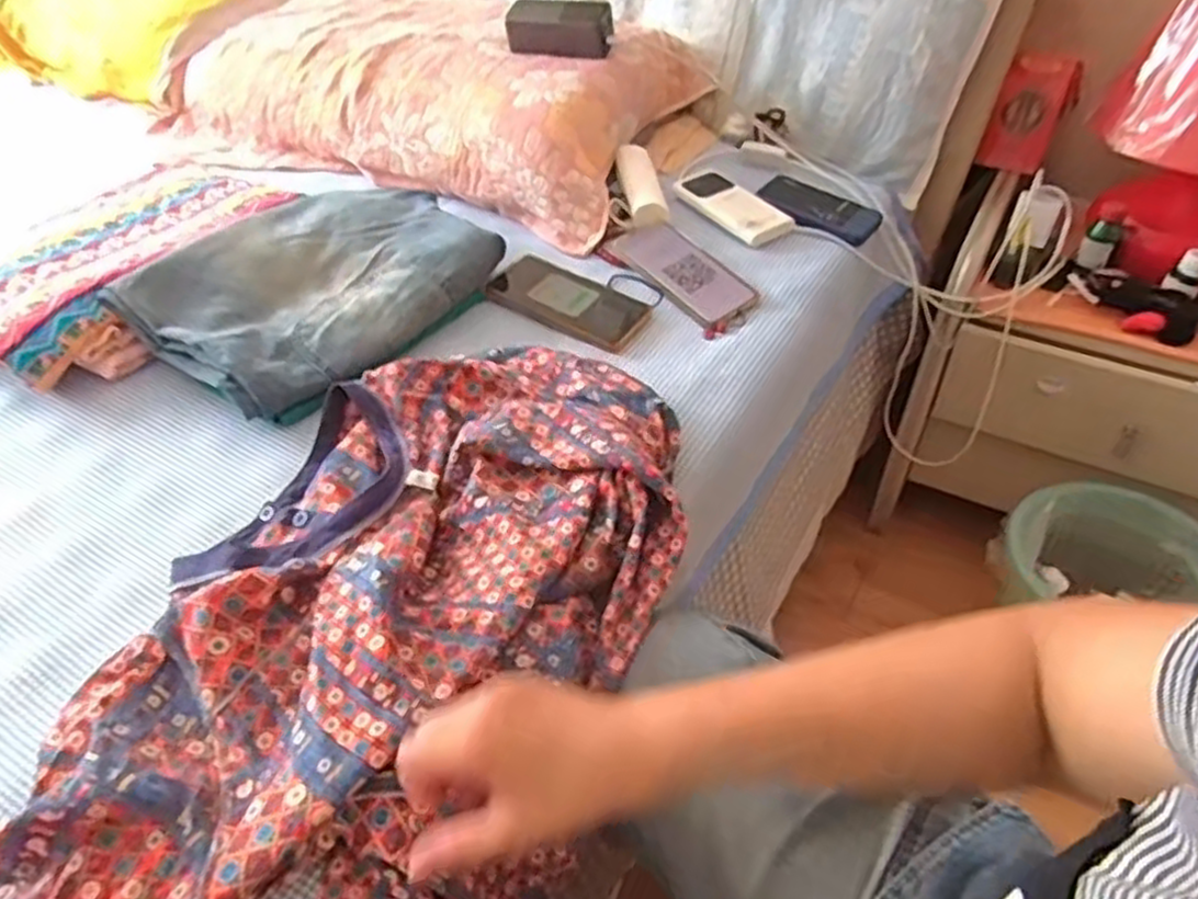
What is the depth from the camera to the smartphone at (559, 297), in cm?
83.7
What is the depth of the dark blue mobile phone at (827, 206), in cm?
95.0
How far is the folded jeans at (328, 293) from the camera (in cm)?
79.9
